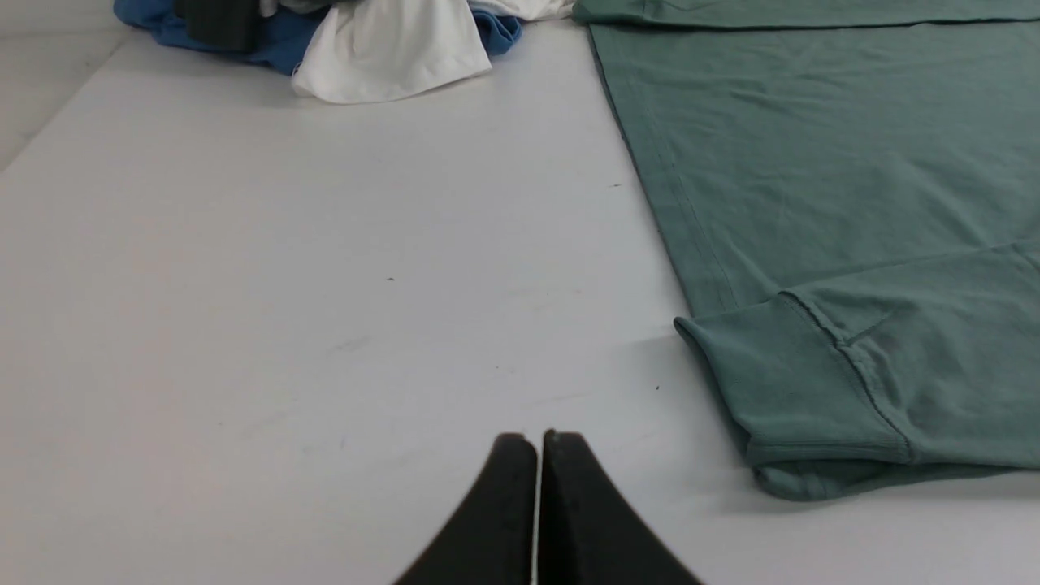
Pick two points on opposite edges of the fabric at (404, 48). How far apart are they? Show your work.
Physical span ≈ 13.3 cm
Endpoints: (305, 55), (481, 44)
Span in pixels = √((481 − 305)² + (55 − 44)²) = 176 px
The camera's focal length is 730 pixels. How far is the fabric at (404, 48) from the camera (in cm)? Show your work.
Distance from the camera = focal length × physical span / span in pixels = 730 × 13.3 / 176 = 55.2 cm
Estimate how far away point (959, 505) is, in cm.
26.0
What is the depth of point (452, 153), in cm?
47.8
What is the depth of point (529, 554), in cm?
8.1
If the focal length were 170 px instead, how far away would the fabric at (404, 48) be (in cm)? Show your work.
Distance from the camera = focal length × physical span / span in pixels = 170 × 13.3 / 176 = 12.8 cm
